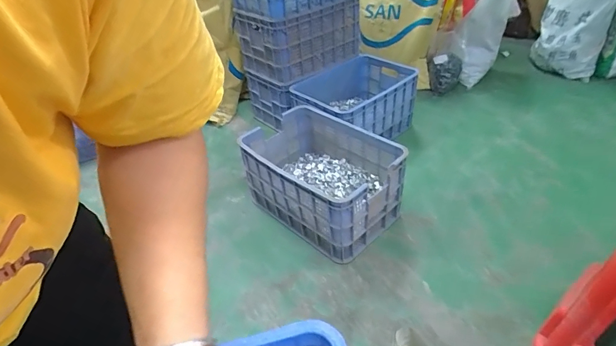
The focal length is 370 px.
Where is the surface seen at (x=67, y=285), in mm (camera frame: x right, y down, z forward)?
(-330, 155, 512)

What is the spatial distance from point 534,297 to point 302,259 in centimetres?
69.4

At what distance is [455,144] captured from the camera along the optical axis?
5.251 ft

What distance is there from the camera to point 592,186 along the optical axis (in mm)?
1569

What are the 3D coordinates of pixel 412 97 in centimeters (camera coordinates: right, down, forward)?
(46.5, -33.7, 165.3)

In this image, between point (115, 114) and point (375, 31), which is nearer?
point (115, 114)

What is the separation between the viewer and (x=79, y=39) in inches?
6.39

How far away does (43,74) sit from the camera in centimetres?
15.2

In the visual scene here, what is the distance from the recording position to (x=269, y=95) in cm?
183.4

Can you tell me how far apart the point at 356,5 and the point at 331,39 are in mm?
207

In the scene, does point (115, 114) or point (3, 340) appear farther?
point (3, 340)

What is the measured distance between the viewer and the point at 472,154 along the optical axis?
154.1 cm

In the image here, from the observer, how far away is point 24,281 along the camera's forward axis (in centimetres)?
20.1

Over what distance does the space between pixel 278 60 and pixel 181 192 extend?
1540mm

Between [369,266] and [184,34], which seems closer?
[184,34]

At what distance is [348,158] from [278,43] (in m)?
0.671

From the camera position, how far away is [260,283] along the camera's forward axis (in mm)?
1112

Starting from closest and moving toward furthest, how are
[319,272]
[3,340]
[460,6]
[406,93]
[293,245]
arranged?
[3,340] → [319,272] → [293,245] → [406,93] → [460,6]

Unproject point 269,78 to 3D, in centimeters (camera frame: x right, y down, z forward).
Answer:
(-18.3, -44.6, 176.2)

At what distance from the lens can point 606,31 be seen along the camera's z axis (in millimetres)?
1622

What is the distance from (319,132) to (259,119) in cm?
62.6

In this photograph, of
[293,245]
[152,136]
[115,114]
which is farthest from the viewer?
[293,245]

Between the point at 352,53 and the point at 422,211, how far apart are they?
935 millimetres
